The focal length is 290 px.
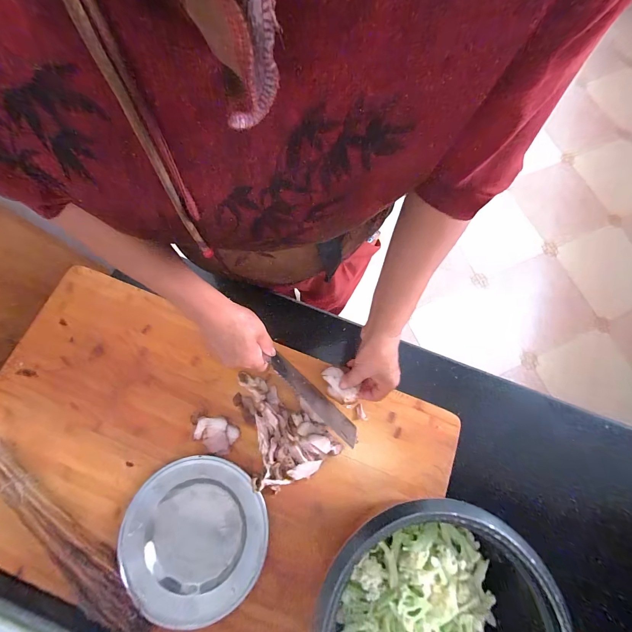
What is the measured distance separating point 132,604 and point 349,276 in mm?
619

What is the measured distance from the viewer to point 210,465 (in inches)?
18.12

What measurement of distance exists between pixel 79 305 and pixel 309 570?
589 mm

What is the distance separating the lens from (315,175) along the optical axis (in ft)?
0.62

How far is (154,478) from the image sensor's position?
1.492ft

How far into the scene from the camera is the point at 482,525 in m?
0.33

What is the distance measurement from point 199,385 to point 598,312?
1.94m

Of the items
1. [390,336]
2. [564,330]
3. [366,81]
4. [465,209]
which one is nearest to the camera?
[366,81]

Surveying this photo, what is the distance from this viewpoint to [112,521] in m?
0.44

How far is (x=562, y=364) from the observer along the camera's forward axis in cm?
139.9

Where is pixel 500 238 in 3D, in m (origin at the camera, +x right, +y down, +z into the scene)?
(1.028, -0.435, 1.636)

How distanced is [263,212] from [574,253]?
2072 millimetres

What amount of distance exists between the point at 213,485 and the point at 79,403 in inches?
10.47

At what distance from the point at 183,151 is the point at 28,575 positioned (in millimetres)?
644

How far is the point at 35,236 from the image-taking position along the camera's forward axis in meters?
0.60

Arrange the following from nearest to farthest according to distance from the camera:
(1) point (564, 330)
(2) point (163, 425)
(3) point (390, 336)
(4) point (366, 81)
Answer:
(4) point (366, 81) → (3) point (390, 336) → (2) point (163, 425) → (1) point (564, 330)

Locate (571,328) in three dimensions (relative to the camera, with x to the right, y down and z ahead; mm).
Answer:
(1278, 62, 1466)

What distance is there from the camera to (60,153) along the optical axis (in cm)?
16.0

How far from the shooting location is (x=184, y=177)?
181mm

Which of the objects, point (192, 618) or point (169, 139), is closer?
point (169, 139)

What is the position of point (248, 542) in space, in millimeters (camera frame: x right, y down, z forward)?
(-101, 339, 439)

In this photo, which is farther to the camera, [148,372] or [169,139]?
[148,372]

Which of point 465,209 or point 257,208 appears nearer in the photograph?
point 257,208
